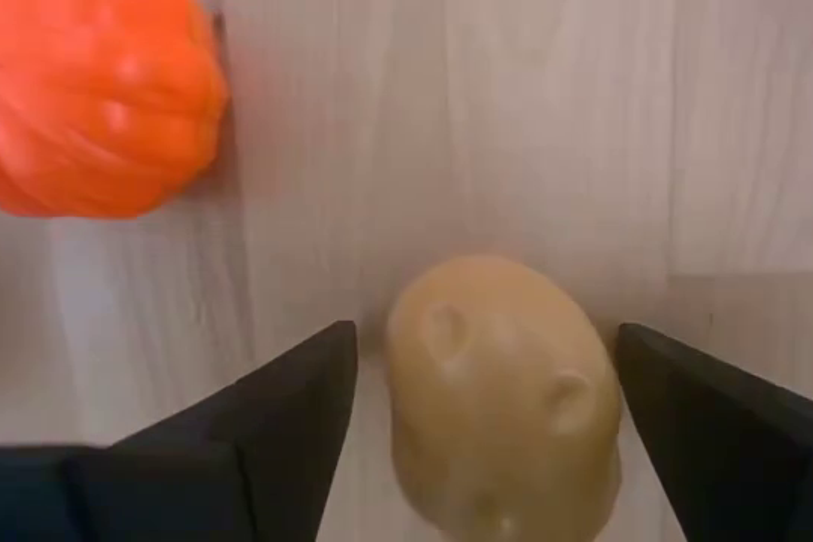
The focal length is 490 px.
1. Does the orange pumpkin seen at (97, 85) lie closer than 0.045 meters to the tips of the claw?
no
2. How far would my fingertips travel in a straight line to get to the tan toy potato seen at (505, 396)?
~21 millimeters
